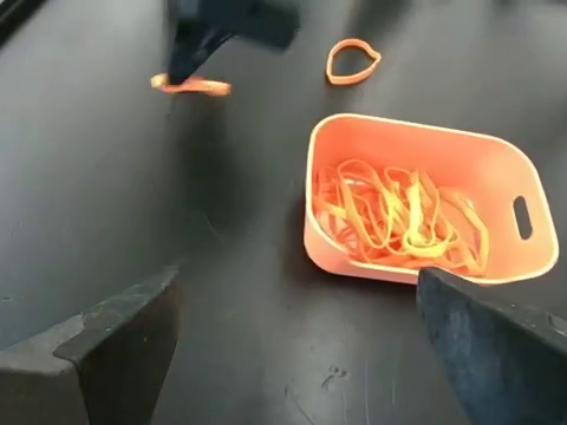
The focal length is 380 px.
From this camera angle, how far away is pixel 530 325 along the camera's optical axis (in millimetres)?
72

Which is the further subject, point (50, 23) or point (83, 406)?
point (50, 23)

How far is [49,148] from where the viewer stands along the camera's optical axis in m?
0.286

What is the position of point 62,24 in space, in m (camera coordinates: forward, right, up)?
(0.353, -0.211, 0.179)

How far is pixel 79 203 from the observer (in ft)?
0.876

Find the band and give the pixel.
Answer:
(191, 85)

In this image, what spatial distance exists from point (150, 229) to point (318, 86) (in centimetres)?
20.2

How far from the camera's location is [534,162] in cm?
34.7

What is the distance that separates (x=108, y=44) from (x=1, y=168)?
0.152 metres

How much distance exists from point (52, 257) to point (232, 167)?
0.141 m

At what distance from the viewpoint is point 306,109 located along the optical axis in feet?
1.121

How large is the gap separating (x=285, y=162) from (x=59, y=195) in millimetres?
170

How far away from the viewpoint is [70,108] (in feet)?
1.007

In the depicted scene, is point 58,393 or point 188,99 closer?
point 58,393

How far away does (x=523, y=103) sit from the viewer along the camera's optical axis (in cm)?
38.4

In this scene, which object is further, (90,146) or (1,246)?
(90,146)

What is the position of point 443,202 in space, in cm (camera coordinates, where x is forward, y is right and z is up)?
(30.3, 12.4, 0.8)

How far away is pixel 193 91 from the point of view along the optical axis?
0.334m
